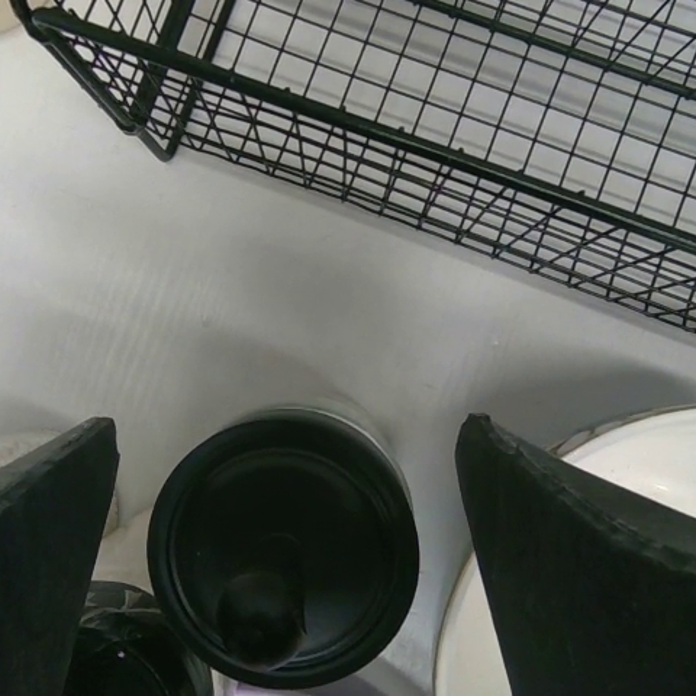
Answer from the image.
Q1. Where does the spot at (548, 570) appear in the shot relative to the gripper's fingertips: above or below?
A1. Below.

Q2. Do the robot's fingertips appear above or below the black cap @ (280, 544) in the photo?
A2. Above.

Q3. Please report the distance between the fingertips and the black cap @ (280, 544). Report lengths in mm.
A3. 27 mm.

